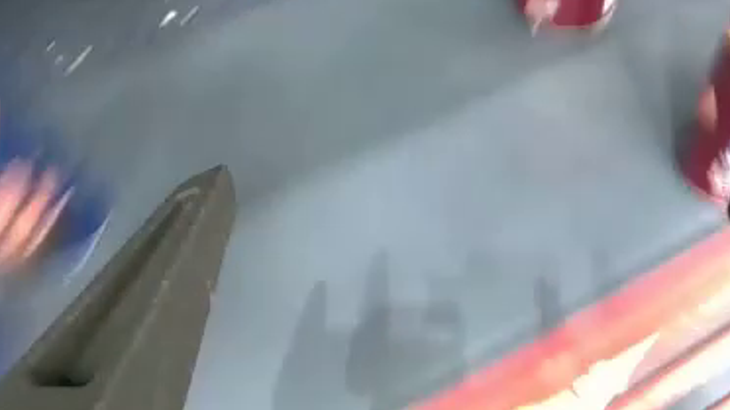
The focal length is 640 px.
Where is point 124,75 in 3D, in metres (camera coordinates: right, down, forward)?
(-0.153, -0.083, 0.436)

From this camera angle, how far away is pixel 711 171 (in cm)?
30.9

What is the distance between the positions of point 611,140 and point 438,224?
10.9 cm

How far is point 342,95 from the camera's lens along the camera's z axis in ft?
1.297

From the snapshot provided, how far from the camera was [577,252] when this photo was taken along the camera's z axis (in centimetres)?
30.7

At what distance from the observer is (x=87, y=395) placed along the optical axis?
79 mm

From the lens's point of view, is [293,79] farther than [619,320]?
Yes

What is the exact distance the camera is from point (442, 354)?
29.2 cm

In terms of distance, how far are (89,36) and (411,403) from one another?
306 millimetres

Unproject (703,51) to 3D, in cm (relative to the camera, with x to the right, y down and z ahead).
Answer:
(20.8, -9.4, 37.1)

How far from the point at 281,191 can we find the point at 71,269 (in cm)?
11.4

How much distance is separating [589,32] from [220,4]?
242 millimetres

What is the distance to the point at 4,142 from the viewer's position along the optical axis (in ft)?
0.964

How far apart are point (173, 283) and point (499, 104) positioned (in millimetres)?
301

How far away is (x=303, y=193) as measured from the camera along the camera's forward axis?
0.359 m

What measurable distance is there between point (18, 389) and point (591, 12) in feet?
1.233

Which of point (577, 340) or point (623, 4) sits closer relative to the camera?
point (577, 340)

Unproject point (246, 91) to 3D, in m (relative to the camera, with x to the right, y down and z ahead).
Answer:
(-0.071, -0.070, 0.410)

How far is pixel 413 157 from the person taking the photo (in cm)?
36.0

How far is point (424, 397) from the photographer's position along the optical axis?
0.926ft

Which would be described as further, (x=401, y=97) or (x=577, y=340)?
(x=401, y=97)
